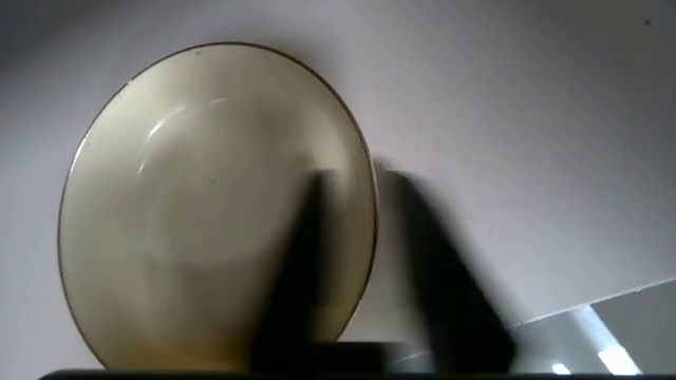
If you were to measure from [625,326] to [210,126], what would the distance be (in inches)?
7.29

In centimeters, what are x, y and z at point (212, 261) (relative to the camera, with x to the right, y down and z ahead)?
(-5.8, 3.3, 15.8)

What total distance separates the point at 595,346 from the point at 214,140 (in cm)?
17.5

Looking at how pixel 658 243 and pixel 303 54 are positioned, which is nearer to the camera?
pixel 658 243

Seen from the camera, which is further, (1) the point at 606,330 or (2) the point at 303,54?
(2) the point at 303,54

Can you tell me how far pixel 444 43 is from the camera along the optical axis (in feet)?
0.524

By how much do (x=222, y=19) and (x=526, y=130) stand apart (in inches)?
6.85

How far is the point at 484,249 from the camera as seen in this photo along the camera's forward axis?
143 millimetres

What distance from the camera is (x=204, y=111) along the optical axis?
16.2 cm

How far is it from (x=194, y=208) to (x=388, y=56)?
0.118m

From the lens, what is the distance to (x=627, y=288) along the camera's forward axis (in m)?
0.128

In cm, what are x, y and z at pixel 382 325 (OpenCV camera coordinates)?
(1.9, 5.9, 15.0)

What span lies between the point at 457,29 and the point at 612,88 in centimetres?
6.8

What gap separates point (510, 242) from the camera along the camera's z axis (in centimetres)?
14.0

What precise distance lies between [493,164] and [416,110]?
0.137ft

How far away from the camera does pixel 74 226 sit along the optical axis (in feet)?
0.499

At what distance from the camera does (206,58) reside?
15.0 centimetres

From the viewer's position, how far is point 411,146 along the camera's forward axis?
0.518ft

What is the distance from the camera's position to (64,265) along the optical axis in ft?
0.479

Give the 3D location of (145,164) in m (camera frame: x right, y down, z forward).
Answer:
(-0.093, -0.013, 0.165)
